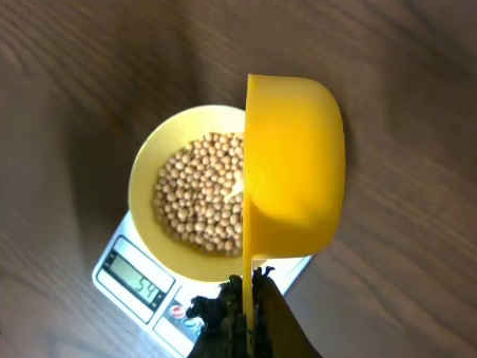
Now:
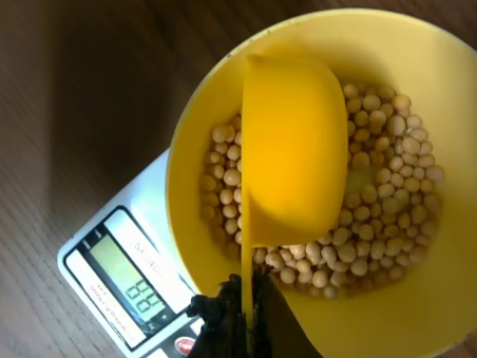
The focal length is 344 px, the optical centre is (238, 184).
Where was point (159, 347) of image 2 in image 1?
[162, 317]
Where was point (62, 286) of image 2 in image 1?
[99, 297]
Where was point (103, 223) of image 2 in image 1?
[113, 248]
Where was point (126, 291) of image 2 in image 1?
[135, 288]
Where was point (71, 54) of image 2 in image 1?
[75, 154]
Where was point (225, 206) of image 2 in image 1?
[168, 213]
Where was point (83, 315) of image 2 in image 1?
[116, 312]
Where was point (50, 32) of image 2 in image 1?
[61, 145]
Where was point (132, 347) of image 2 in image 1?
[147, 322]
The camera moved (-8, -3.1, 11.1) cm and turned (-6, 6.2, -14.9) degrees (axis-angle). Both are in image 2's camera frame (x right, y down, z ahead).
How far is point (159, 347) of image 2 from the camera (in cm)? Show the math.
In image 1: (162, 317)
Lens distortion: small
Without the rotation = (162, 317) rotated by (6, -6.2, 14.9) degrees = (98, 253)
Disparity in y = 253 - 347 = -94 px
Pixels from centre = 253 - 184 = 69 px
Depth = (focal length · move down - pixels from centre · move ahead) / disparity = (344 · (-3.1) - 69 · 11.1) / (-94) = (-1066.4 - 765.9) / (-94) = -1832.3 / (-94) = 19.5 cm
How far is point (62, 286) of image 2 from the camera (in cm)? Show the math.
In image 1: (99, 297)
Lens distortion: small
Without the rotation = (99, 297) rotated by (6, -6.2, 14.9) degrees = (37, 219)
Disparity in y = 219 - 286 = -67 px
Pixels from centre = 219 - 184 = 35 px
Depth = (focal length · move down - pixels from centre · move ahead) / disparity = (344 · (-3.1) - 35 · 11.1) / (-67) = (-1066.4 - 388.5) / (-67) = -1454.9 / (-67) = 21.7 cm
